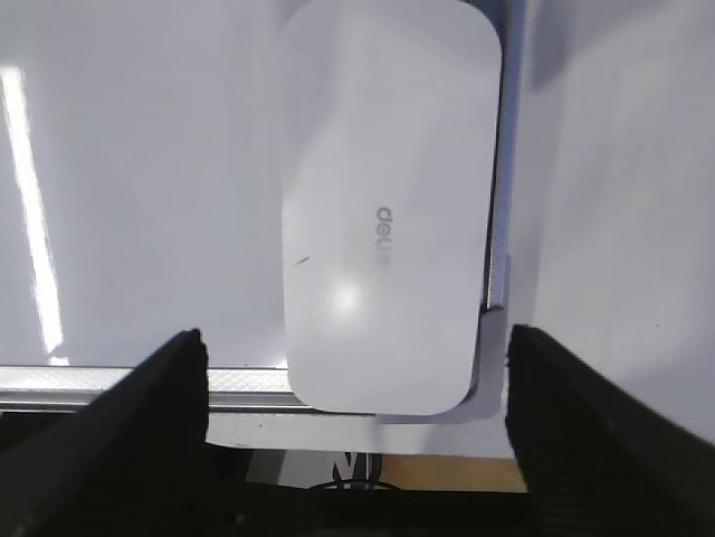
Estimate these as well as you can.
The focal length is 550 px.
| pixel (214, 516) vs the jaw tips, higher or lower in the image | lower |
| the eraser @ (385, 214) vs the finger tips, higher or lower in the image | higher |
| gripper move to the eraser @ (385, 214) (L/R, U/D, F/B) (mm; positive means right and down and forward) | +10, -17, +48 |
